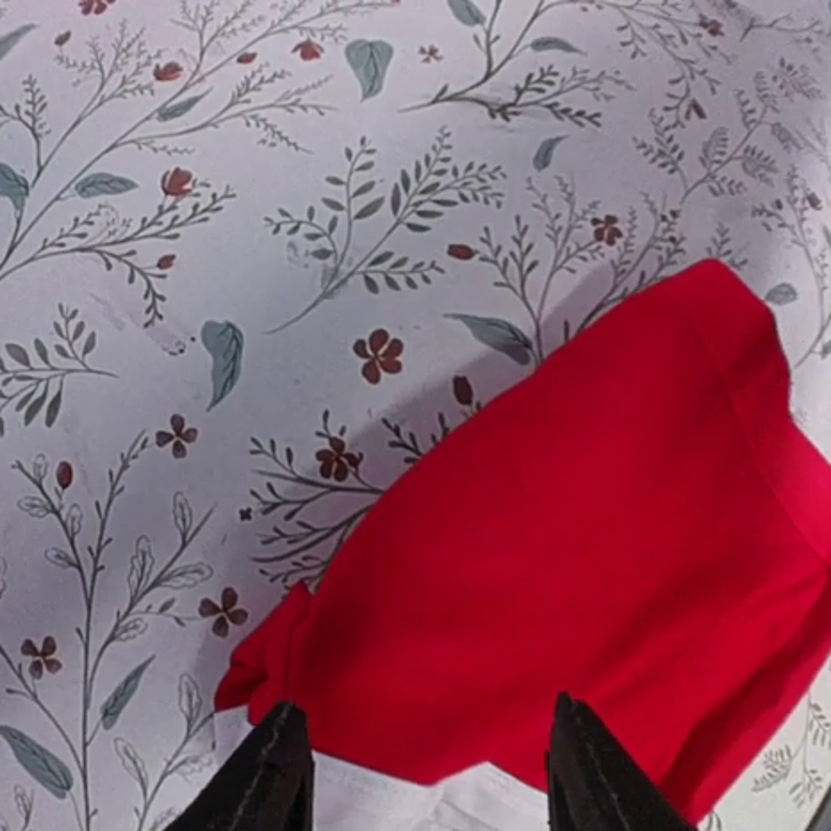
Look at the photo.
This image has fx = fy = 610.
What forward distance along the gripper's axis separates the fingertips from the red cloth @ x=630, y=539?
Approximately 8.9cm.

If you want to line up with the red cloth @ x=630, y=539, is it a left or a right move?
The answer is right.

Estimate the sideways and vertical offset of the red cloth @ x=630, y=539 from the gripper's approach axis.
It's 6.4cm right and 2.8cm down in the gripper's frame.

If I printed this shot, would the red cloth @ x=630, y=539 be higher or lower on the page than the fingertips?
In the shot, the red cloth @ x=630, y=539 appears higher than the fingertips.

